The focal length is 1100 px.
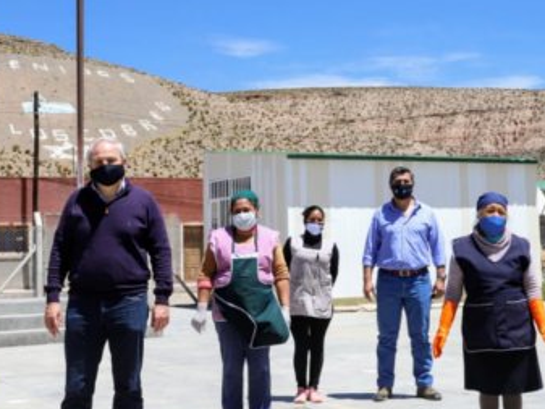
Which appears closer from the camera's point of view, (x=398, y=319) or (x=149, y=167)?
(x=398, y=319)

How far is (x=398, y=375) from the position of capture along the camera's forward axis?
10914 mm

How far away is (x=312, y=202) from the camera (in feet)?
71.9

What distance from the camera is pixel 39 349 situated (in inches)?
557

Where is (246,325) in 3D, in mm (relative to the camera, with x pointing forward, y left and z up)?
(7644, 177, -836)

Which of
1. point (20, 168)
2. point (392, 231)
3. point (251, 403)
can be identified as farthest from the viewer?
point (20, 168)

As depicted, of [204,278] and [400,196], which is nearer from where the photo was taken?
[204,278]

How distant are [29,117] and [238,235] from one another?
243 ft

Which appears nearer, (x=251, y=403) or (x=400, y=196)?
(x=251, y=403)

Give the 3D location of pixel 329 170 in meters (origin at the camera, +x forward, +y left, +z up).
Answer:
(22.03, -1.14, 0.68)

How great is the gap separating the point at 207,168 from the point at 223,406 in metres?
17.6

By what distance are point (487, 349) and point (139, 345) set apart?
6.87ft

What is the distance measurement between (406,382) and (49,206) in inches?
1115

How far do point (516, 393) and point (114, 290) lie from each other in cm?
249

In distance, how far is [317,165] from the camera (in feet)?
71.9

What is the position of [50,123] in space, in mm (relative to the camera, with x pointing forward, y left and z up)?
(78757, 15802, 5780)

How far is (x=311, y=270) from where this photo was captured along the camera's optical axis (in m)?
9.32

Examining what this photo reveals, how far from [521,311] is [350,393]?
10.9 ft

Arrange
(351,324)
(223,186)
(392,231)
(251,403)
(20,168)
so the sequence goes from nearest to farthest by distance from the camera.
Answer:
(251,403) → (392,231) → (351,324) → (223,186) → (20,168)

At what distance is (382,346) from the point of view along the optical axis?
9400 millimetres

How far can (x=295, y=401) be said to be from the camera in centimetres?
926

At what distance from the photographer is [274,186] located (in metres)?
22.0

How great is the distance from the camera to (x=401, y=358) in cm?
1246
